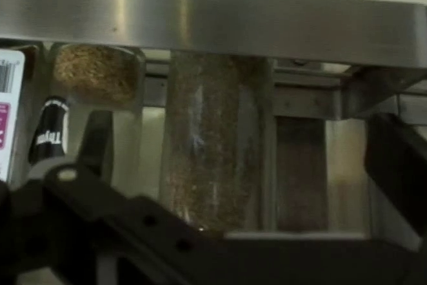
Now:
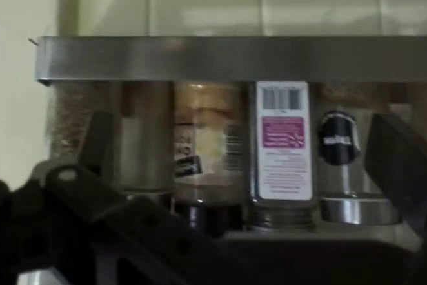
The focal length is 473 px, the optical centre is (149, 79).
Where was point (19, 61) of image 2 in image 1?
out of view
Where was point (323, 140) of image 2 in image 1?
[36, 139]
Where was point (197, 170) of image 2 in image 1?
out of view
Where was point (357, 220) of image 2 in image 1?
hidden
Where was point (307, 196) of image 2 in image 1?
out of view
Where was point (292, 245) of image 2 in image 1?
on the gripper
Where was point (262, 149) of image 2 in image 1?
out of view
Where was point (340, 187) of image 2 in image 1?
hidden
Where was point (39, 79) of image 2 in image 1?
out of view
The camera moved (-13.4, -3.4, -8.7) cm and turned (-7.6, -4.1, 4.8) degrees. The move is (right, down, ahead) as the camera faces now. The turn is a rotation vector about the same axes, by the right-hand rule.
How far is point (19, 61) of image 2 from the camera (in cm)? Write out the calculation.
In image 1: out of view, so can't triangulate
Depth by eye ≈ 33.9 cm
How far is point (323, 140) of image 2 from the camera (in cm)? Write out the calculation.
In image 1: (36, 139)
Lens distortion: small
Without the rotation = (36, 139) rotated by (7.6, 4.1, -4.8) degrees = (75, 83)
Shift in x = 75 - 323 = -248 px
Pixels from centre = 75 - 149 = -74 px
Depth = (focal length × move right - pixels from centre × move ahead) / shift = (473 × (-13.4) - (-74) × (-8.7)) / (-248) = (-6338.2 - 643.8) / (-248) = -6982 / (-248) = 28.2 cm
